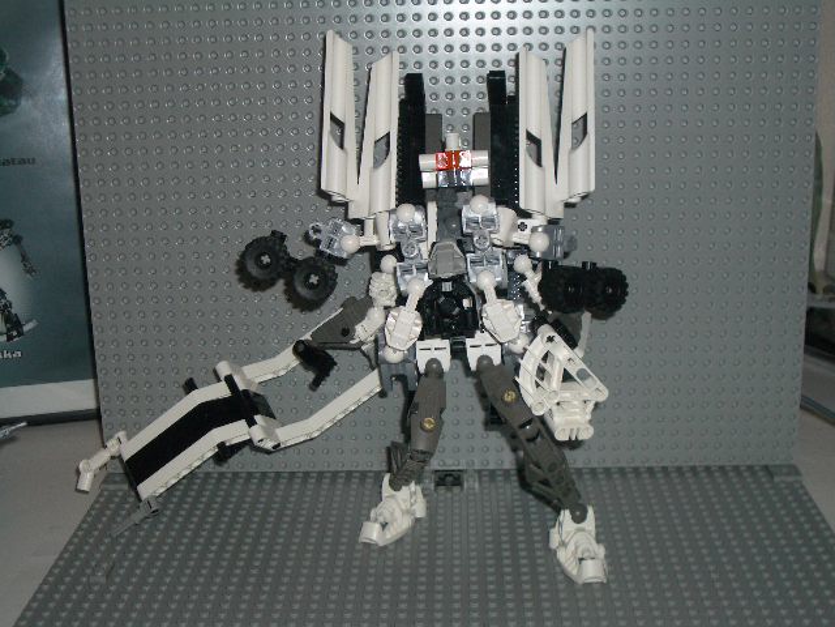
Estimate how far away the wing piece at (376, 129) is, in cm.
57.8
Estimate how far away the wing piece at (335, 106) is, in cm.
57.6
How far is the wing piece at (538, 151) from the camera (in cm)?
57.6
